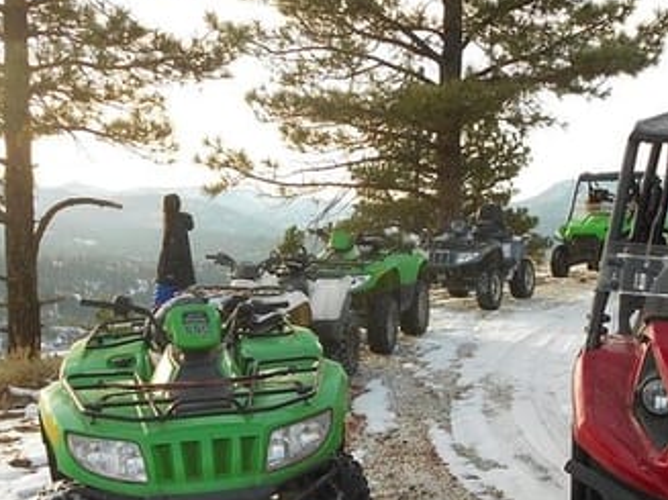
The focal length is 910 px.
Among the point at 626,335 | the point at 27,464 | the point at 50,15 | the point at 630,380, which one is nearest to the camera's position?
the point at 630,380

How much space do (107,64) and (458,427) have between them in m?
7.29

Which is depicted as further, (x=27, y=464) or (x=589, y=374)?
(x=27, y=464)

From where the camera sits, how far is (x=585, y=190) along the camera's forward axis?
15917 millimetres

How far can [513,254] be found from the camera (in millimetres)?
13912

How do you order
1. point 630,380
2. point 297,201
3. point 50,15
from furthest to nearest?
1. point 297,201
2. point 50,15
3. point 630,380

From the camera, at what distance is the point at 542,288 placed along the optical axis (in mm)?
16260

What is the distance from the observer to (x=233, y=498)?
3.69 m

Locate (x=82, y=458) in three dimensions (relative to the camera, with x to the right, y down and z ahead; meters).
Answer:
(-1.02, 0.86, 3.82)

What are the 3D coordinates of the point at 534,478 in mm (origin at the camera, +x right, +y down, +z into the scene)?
(1315, 1508, 5791)

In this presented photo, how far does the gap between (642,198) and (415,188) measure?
13.0 metres

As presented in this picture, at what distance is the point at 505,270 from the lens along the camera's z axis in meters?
13.6

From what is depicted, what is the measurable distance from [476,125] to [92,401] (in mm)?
13085

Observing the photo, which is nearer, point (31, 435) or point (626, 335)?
point (626, 335)

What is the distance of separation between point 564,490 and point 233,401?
2.56 metres

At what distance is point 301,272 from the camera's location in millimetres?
8801

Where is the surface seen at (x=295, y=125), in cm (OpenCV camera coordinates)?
(-66, -219, 1640)

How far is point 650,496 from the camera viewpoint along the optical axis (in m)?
2.55

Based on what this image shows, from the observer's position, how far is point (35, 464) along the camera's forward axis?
6371 millimetres

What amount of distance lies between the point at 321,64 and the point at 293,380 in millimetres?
12515

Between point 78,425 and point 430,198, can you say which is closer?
point 78,425

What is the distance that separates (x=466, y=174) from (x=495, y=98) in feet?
8.28

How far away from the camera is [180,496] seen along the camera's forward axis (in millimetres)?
3657
